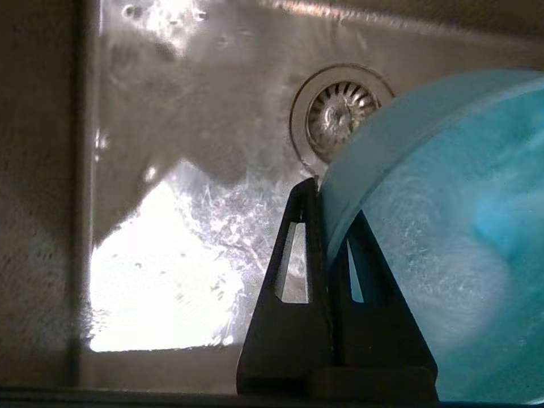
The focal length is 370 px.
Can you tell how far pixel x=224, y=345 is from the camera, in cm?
34 cm
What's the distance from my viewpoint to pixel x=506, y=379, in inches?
5 in
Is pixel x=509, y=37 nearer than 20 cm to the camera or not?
No
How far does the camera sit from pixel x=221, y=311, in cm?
33 cm
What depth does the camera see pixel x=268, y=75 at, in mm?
334 mm
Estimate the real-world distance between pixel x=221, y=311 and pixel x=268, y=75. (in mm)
219 mm
